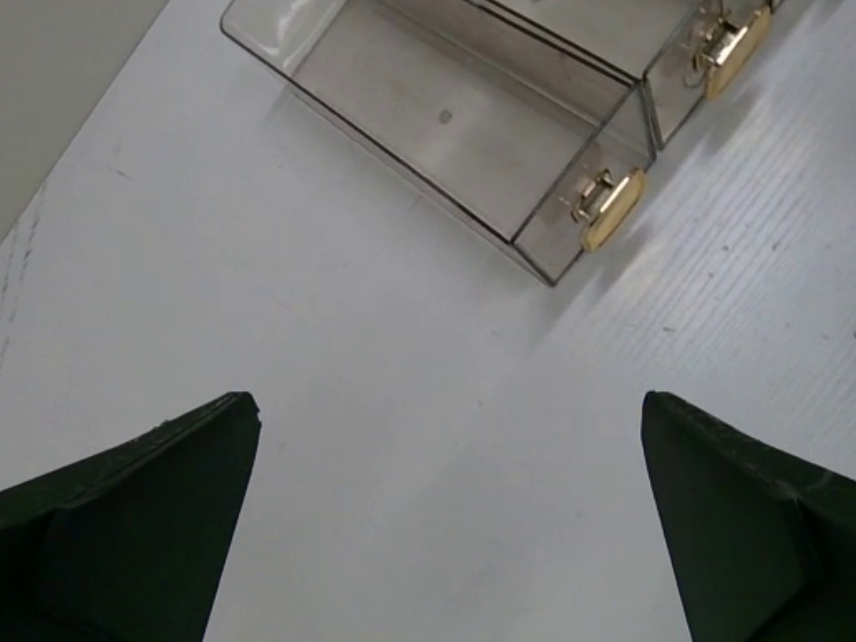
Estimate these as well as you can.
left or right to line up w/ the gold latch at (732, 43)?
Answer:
Right
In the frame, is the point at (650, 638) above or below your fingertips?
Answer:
Below
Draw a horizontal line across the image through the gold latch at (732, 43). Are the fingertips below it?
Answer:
Yes
